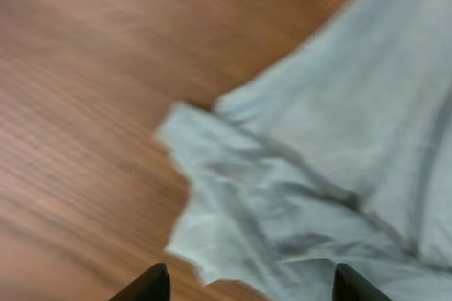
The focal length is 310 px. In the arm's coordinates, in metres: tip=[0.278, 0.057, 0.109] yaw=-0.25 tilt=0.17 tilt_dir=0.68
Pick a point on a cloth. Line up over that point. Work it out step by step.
Cloth: at (372, 162)
Going straight down, the gripper lands at: (235, 161)
Offset right in the picture: about 0.098 m
Offset up in the picture: about -0.003 m
Picture right, in the arm's axes = (cos(yaw), sin(yaw)) = (cos(-0.25), sin(-0.25)) = (0.969, -0.247)
Picture up, in the arm's axes = (-sin(yaw), cos(yaw)) = (0.247, 0.969)
Move = offset right * picture right + offset up * picture up = 0.098 * (0.969, -0.247) + (-0.003) * (0.247, 0.969) = (0.094, -0.027) m
Target = tip + move = (0.278, 0.057) + (0.094, -0.027) = (0.372, 0.030) m
Distance to move = sqrt(0.094^2 + (-0.027)^2) = 0.098 m
Lined up already (within 0.02 m)? 0.098 >= 0.02, so no
